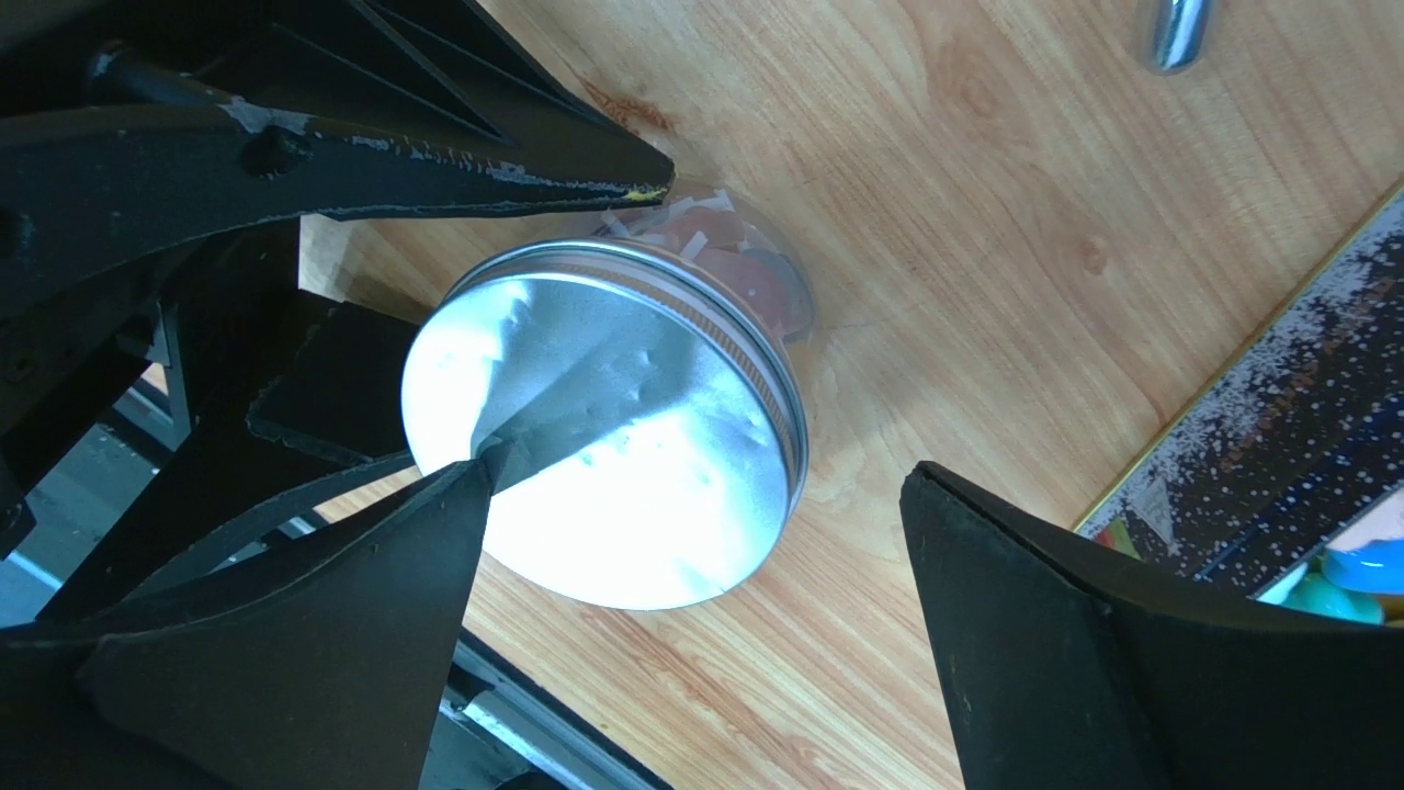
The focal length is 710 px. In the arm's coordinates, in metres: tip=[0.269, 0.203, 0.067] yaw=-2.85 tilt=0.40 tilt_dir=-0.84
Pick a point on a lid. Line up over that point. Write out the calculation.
Lid: pixel (643, 446)
Where the gripper would land: (689, 473)
Offset right in the picture: about -0.007 m
Offset up in the picture: about 0.017 m
Picture right, in the arm's axes = (cos(yaw), sin(yaw)) = (cos(-2.85), sin(-2.85)) = (-0.958, -0.287)
Picture up, in the arm's axes = (-sin(yaw), cos(yaw)) = (0.287, -0.958)
Move = offset right * picture right + offset up * picture up = -0.007 * (-0.958, -0.287) + 0.017 * (0.287, -0.958) = (0.012, -0.014) m
New position = tip + move = (0.269, 0.203) + (0.012, -0.014) = (0.281, 0.189) m
Distance to move = sqrt(0.012^2 + (-0.014)^2) = 0.018 m
Lined up before the move (within 0.02 m)? 0.018 < 0.02, so yes
